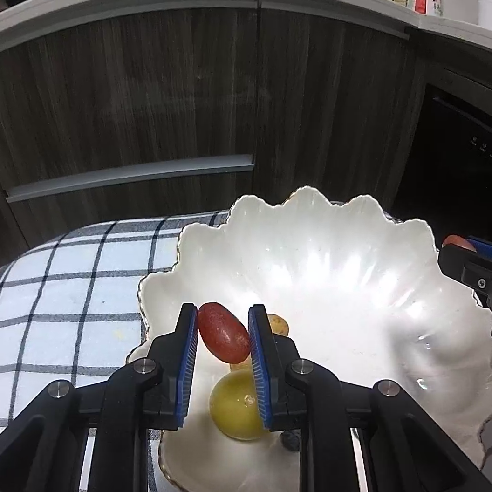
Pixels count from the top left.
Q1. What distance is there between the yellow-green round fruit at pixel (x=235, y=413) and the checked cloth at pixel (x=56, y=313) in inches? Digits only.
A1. 7.7

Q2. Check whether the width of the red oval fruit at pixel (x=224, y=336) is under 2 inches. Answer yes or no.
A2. yes

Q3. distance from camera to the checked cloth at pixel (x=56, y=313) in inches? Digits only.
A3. 9.4

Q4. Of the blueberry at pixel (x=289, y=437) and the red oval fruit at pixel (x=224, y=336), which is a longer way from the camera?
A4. blueberry

